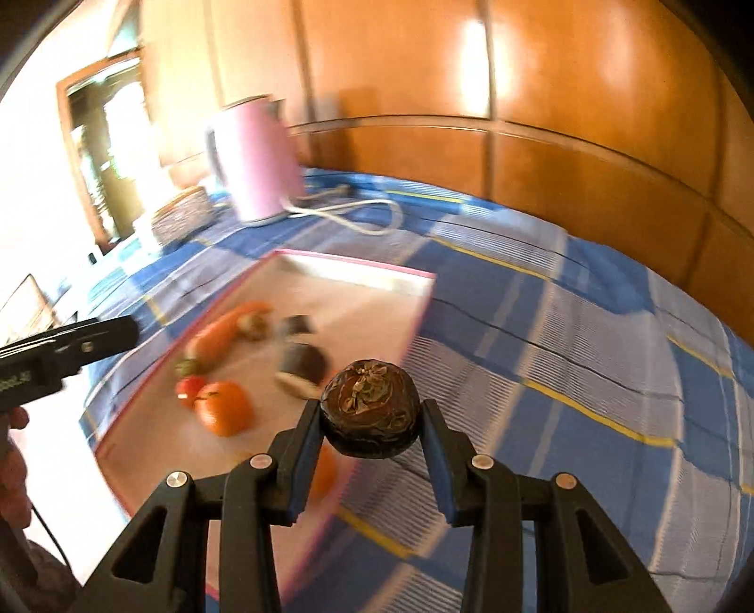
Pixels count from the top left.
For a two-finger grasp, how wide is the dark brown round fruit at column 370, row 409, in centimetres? Approx. 3.9 cm
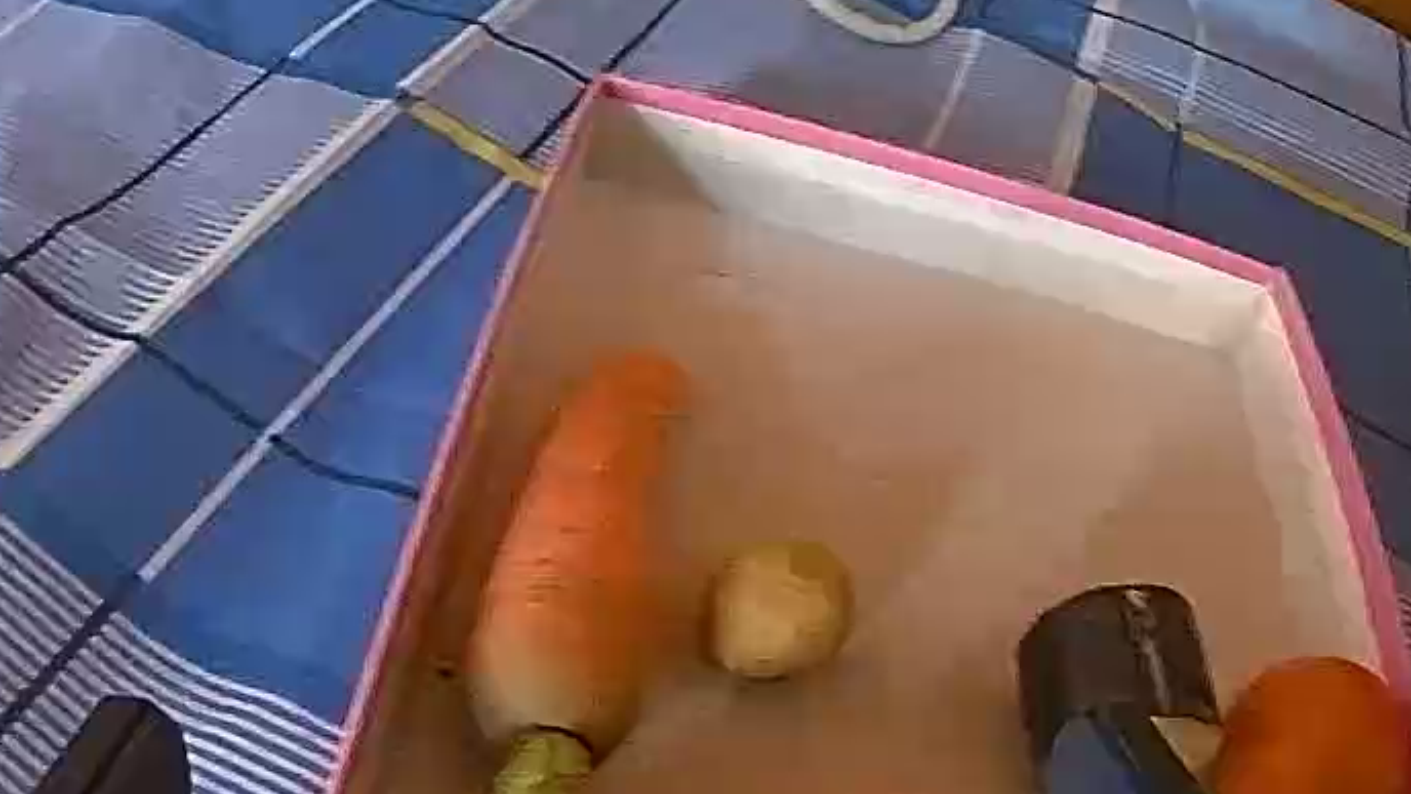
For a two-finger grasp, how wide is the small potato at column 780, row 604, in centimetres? Approx. 2.5 cm
